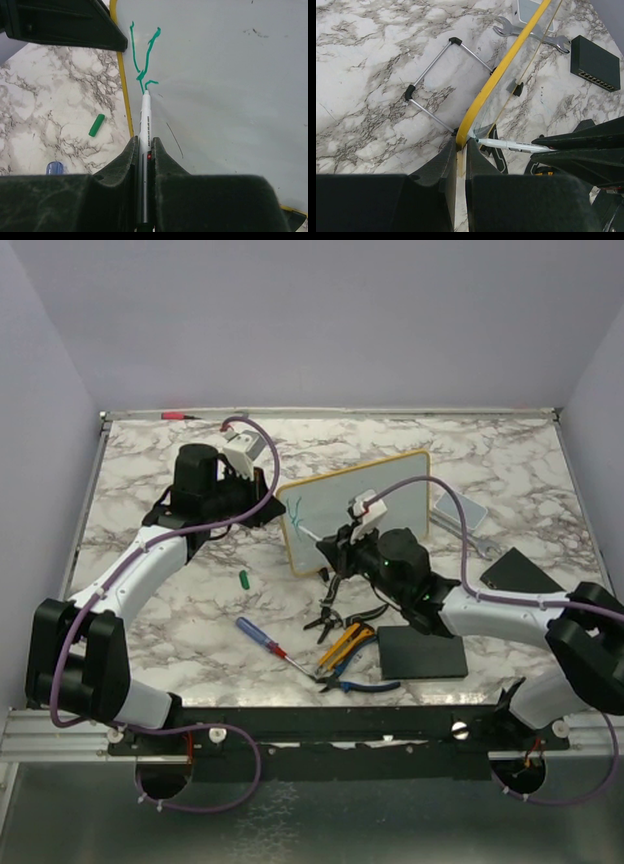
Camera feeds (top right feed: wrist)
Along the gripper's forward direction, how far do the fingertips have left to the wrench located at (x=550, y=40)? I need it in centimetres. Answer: 35.8 cm.
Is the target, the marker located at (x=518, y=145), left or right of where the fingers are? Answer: Right.
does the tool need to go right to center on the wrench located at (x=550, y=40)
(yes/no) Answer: Yes.
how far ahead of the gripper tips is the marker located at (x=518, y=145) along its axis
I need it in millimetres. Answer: 21 mm.
